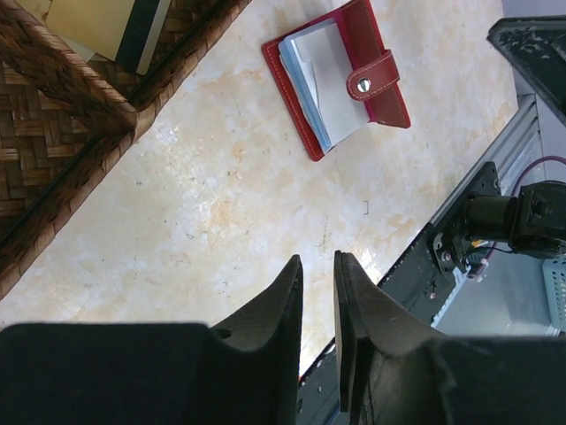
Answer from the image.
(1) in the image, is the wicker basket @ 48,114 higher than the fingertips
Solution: yes
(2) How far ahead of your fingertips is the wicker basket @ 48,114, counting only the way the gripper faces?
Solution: 9.2 cm
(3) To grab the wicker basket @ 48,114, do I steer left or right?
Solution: left
